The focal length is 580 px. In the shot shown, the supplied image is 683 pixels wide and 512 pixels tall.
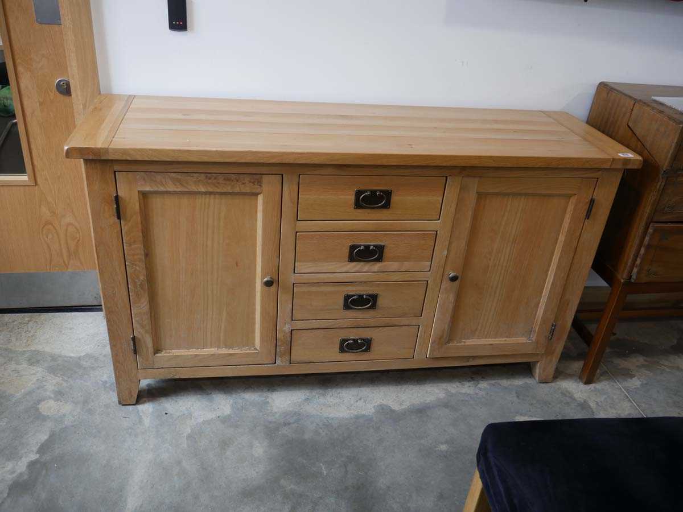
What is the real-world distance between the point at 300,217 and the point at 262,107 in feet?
1.44

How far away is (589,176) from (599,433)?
2.56 ft

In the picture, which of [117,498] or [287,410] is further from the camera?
[287,410]

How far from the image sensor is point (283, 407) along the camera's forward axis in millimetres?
1896

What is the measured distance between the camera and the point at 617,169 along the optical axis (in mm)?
1677

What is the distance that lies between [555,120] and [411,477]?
1262 millimetres

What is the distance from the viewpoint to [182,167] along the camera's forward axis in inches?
58.1

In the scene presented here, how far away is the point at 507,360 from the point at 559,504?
972 mm

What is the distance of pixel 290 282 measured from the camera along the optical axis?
67.7 inches

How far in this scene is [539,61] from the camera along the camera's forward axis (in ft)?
6.64

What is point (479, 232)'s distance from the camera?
1741 millimetres

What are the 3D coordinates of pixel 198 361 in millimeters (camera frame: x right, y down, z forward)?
(-451, 334, 1822)

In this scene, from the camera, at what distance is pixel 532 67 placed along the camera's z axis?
6.66 feet

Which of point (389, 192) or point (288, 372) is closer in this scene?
point (389, 192)

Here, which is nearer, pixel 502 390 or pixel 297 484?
pixel 297 484

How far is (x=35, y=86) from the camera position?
1.90 m

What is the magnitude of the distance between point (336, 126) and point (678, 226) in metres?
1.11

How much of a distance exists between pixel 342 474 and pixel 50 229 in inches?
55.0

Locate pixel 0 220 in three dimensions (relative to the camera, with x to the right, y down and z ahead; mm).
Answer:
(-1247, -130, 2109)

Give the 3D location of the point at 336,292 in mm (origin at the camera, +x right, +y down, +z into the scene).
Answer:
(-15, 111, 1769)

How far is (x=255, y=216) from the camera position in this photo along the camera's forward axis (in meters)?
1.60
